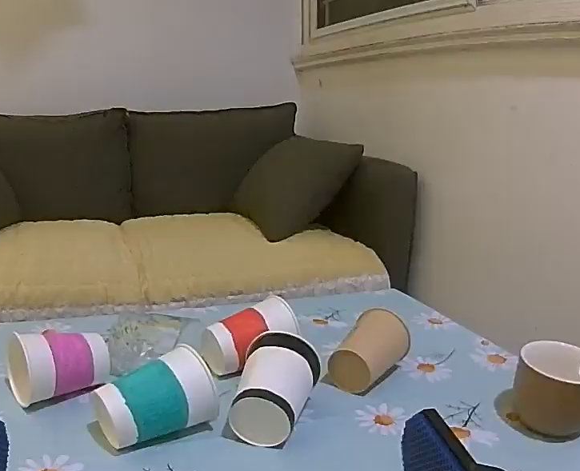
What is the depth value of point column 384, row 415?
I'd estimate 452 millimeters.
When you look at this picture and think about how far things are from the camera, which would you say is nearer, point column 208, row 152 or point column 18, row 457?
Point column 18, row 457 is closer.
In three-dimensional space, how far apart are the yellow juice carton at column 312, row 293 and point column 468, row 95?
I can't answer that: there isn't a yellow juice carton in the photo.
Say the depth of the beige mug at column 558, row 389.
Roughly 389 millimeters from the viewpoint.
